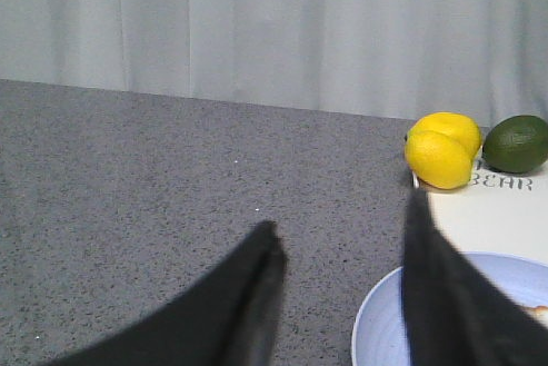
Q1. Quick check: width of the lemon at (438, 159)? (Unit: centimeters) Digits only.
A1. 7.5

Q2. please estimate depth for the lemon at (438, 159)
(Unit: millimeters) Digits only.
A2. 576

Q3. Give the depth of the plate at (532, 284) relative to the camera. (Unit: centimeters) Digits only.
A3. 43.7

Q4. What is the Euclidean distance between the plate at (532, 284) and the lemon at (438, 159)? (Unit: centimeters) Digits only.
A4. 17.6

